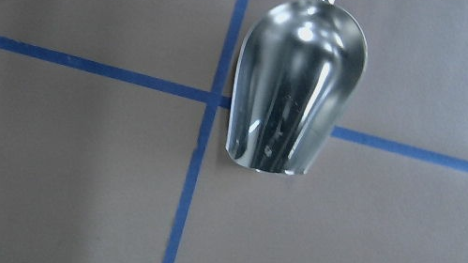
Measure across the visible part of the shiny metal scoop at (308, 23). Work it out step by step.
Physical span ~ 7.8 cm
Endpoints: (276, 6), (366, 54)
Span in the image = sqrt((366 - 276)**2 + (54 - 6)**2) = 102 px
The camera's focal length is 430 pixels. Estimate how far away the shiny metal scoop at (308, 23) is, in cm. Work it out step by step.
Depth = focal length * physical span / span in the image = 430 * 7.8 / 102 = 32.9 cm
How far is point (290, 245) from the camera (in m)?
0.376
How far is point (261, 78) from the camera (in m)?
0.346
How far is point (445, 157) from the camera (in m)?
0.386
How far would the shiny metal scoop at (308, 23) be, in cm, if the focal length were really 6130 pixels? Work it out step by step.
Depth = focal length * physical span / span in the image = 6130 * 7.8 / 102 = 468.8 cm
